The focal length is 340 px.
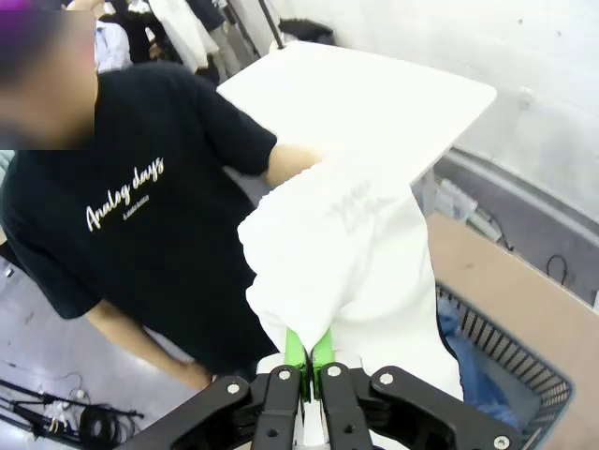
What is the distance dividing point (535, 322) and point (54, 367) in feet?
9.899

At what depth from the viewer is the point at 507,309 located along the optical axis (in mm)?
527

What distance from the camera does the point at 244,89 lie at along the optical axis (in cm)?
142.4

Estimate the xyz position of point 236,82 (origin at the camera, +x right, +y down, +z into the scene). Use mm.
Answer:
(-298, -696, 1520)

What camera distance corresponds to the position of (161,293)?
1.827ft

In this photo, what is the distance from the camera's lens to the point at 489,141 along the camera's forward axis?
1642mm

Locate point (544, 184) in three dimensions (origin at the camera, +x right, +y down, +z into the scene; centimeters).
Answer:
(131.7, -22.4, 146.6)

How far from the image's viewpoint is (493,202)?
1649 mm

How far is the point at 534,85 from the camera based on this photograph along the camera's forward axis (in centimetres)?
115.2

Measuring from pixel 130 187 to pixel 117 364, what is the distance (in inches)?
76.79

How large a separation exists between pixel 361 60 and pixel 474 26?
1.962 ft

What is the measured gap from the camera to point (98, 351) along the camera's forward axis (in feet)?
6.581

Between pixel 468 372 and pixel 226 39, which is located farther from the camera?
pixel 226 39

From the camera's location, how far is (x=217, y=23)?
7.218 ft

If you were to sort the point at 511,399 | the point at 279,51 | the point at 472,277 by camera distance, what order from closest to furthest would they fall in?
the point at 511,399
the point at 472,277
the point at 279,51

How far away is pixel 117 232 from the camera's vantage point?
1.564ft

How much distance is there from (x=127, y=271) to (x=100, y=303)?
0.123 m

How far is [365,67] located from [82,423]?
2609 mm

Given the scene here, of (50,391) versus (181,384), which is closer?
(181,384)

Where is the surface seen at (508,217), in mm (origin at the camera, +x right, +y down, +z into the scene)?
(1124, -49, 1566)

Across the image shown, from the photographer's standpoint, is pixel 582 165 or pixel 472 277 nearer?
pixel 472 277

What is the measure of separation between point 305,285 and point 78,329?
9.332 feet

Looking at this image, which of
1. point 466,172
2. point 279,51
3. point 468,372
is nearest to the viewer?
point 468,372
